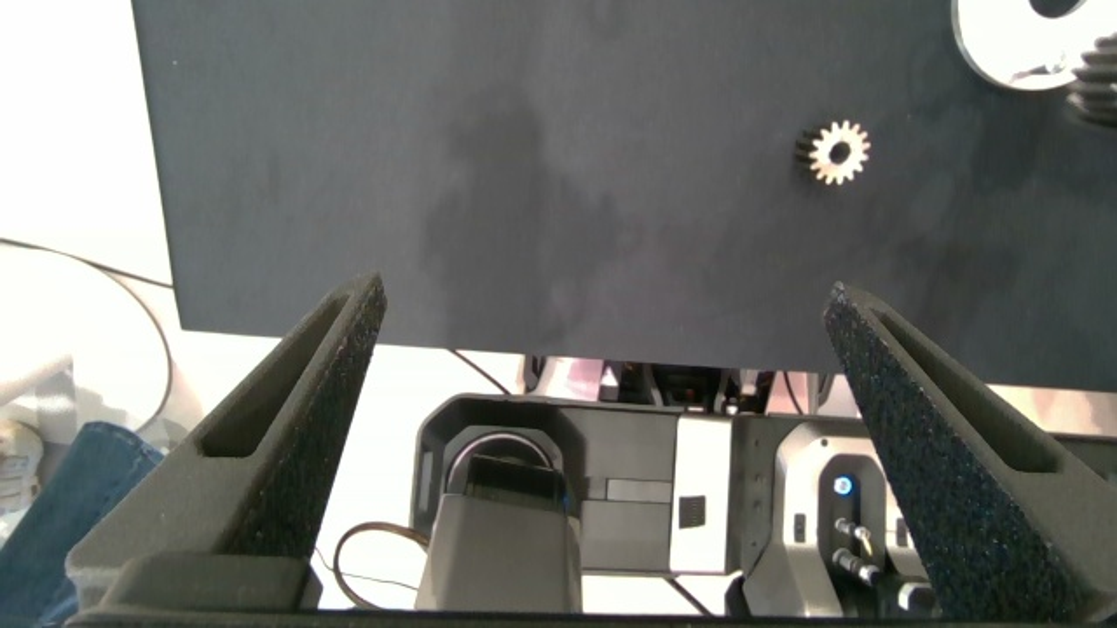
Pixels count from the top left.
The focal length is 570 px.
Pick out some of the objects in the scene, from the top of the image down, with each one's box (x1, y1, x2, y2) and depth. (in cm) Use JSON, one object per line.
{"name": "white disc", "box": [953, 0, 1117, 91], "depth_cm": 37.8}
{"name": "small metal gear", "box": [796, 120, 871, 185], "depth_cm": 39.0}
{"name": "white disc", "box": [0, 246, 171, 443], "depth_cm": 119.3}
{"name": "blue cloth", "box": [0, 422, 162, 626], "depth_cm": 104.5}

